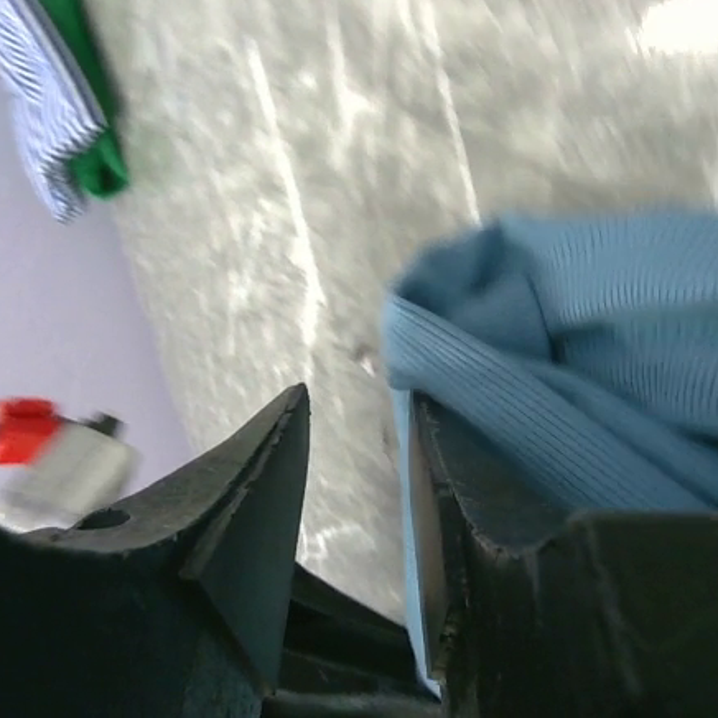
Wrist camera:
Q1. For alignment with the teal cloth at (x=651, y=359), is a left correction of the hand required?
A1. Nope.

